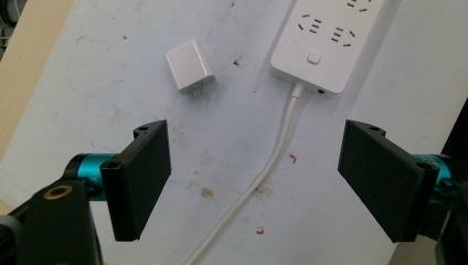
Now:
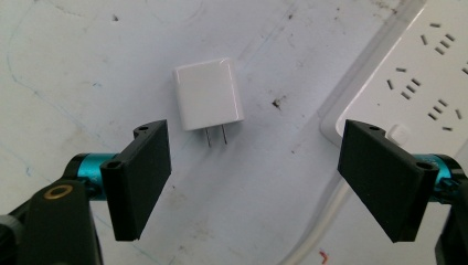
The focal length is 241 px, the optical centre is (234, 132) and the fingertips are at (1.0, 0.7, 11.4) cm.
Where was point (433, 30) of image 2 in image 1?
out of view
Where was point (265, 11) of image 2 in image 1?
[215, 6]
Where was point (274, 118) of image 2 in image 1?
[237, 73]
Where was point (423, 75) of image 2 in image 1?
[321, 15]
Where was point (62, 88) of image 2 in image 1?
[102, 89]
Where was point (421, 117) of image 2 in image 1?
[326, 42]
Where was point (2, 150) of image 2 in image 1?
[75, 135]
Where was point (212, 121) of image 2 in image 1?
[193, 81]
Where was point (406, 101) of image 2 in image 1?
[314, 34]
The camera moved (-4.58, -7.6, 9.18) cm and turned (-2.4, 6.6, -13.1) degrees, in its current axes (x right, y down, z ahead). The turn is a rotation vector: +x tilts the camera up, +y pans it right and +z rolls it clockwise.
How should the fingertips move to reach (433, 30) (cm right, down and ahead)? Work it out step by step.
Match in image 1: out of view, so can't triangulate
Depth ≈ 17.7 cm
Right of the camera ≈ 14.8 cm
Down from the camera ≈ -7.6 cm
Offset = (right, down, depth) - fingertips = (14.8, -7.6, 17.7) - (1.0, 0.7, 11.4) = (13.8, -8.3, 6.3) cm
If I closed now, would that point be between the fingertips? no
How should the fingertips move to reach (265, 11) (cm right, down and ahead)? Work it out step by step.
Match in image 1: (215, 6)
Lens distortion: small
With the camera's turn undone = (215, 6) rotated by (2.4, -6.6, 13.1) degrees = (218, -13)
Parallax in x = 218 - 265 = -47 px
Pixels from centre = 218 - 234 = -16 px
Depth = (focal length * move right - pixels from centre * move ahead) / parallax = (241 * (-4.58) - (-16) * 9.18) / (-47) = (-1103.78 - (-146.88)) / (-47) = -956.9 / (-47) = 20.4 cm
Right of the camera = (x - centre x) * depth / focal length = (265 - 234) * 20.4 / 241 = 2.6 cm
Down from the camera = (y - centre y) * depth / focal length = (11 - 132) * 20.4 / 241 = -10.2 cm
Offset = (right, down, depth) - fingertips = (2.6, -10.2, 20.4) - (1.0, 0.7, 11.4) = (1.6, -10.9, 9.0) cm
If I closed now, would that point be between the fingertips? no
